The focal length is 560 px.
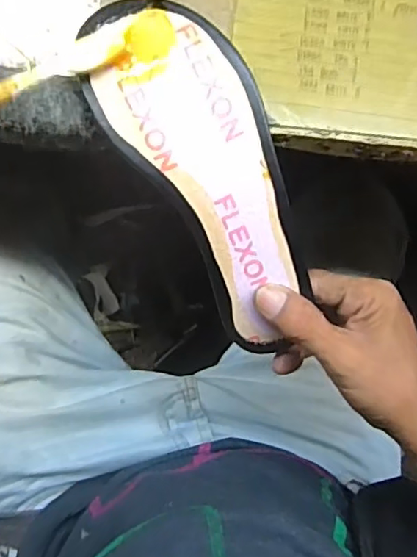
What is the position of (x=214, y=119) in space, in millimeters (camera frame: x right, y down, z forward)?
(4, -89, 322)

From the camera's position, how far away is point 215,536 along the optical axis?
367 millimetres

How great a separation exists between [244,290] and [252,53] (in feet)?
0.462

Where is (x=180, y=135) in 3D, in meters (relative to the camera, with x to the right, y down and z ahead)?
(-0.016, -0.080, 0.322)

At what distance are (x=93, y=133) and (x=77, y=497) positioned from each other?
0.317 metres

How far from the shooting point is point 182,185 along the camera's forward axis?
0.325 meters

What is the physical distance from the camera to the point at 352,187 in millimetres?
569

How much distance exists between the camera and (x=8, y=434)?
18.79 inches

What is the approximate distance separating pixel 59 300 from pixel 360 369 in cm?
31.6

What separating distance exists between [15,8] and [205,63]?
4.86 inches

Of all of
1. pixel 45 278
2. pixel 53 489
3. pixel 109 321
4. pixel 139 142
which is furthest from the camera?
pixel 109 321

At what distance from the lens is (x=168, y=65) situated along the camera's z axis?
321 millimetres

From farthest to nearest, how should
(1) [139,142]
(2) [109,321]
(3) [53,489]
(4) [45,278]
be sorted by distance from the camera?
(2) [109,321] > (4) [45,278] > (3) [53,489] > (1) [139,142]

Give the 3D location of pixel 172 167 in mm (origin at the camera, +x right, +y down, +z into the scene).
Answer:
(-20, -62, 323)

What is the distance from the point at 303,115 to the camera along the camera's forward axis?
0.334 m

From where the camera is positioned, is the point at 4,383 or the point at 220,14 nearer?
the point at 220,14

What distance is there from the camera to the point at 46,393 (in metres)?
0.508

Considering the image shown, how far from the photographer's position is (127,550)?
1.204 ft

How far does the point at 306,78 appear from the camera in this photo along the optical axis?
0.339 m

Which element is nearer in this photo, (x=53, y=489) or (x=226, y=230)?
(x=226, y=230)

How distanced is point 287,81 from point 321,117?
30 millimetres

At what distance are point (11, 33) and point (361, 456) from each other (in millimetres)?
429

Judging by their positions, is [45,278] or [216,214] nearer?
[216,214]
